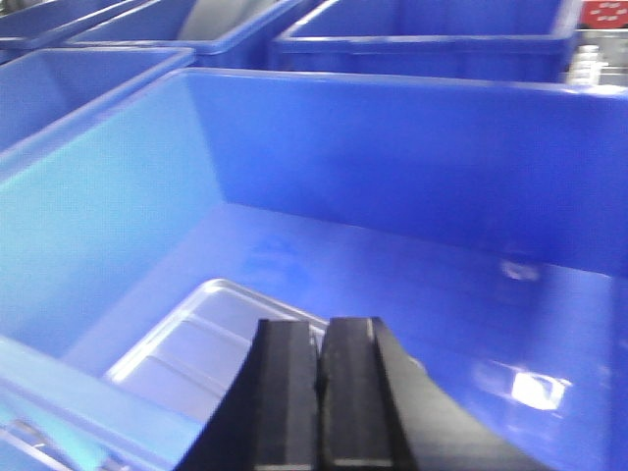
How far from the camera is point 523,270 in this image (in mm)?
448

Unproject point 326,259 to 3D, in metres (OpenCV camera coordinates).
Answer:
(0.013, 0.041, 0.501)

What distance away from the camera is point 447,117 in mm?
408

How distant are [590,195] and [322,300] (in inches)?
9.61

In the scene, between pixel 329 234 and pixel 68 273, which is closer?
pixel 68 273

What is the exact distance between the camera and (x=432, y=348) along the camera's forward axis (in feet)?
1.326

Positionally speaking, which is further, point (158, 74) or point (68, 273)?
point (158, 74)

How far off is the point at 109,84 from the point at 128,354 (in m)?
0.482

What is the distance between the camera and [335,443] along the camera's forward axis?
0.255 feet

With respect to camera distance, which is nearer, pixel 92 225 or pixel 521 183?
pixel 521 183

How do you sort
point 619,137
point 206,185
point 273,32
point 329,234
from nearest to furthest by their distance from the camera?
point 619,137 < point 329,234 < point 206,185 < point 273,32

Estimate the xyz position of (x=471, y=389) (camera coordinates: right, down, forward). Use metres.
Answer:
(0.119, 0.128, 0.367)

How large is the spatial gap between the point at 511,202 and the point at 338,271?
6.84 inches

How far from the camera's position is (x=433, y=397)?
0.080 meters

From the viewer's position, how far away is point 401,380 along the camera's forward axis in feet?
0.278

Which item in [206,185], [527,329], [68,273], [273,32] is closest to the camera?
[527,329]

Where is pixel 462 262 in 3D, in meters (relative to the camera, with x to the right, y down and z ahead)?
(0.144, 0.041, 0.468)

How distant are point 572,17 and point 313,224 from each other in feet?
1.169

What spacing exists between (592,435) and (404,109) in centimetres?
28.0

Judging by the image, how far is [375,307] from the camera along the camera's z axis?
0.447 meters

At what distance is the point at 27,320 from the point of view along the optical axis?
40.9cm

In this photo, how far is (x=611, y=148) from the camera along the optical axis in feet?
1.198

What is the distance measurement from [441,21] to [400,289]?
63.0cm
